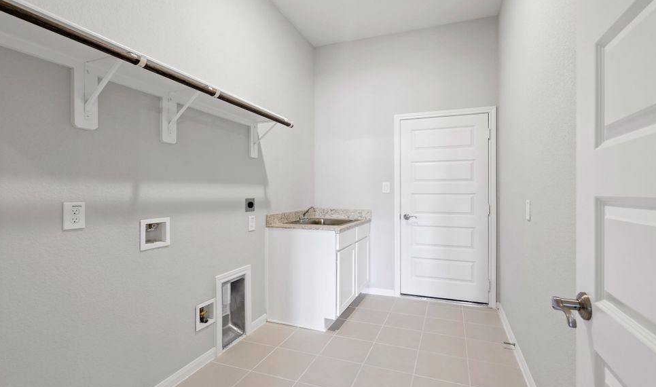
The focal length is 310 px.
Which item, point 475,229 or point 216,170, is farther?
point 475,229

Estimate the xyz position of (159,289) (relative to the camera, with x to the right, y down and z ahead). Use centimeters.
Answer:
(-96, 55, 178)

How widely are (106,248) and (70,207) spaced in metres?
0.26

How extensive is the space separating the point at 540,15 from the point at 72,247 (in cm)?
252

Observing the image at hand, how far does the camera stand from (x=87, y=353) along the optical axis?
1.43m

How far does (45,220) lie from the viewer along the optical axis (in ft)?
4.21

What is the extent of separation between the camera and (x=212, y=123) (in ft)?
7.11

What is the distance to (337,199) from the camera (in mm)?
3670

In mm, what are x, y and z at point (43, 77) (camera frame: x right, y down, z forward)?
(-1160, -473, 1272)

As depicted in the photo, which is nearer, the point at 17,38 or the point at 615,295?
the point at 615,295

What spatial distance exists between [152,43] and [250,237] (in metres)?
1.51

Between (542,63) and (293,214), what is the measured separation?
2.39 meters

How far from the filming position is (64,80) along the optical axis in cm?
134

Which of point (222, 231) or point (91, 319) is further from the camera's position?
point (222, 231)

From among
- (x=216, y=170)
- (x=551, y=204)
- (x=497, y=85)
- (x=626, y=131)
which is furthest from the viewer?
(x=497, y=85)

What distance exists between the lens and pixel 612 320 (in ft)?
2.11

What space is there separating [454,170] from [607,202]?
8.72 feet

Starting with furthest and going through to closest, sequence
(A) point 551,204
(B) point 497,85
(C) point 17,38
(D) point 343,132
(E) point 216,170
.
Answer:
(D) point 343,132 → (B) point 497,85 → (E) point 216,170 → (A) point 551,204 → (C) point 17,38

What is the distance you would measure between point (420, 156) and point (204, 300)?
2.49 meters

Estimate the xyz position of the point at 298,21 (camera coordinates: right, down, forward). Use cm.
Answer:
(-31, -180, 323)

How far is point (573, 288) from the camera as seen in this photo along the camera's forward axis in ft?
3.80

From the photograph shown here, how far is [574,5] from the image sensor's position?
114 cm

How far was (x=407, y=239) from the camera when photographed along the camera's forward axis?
11.2 ft
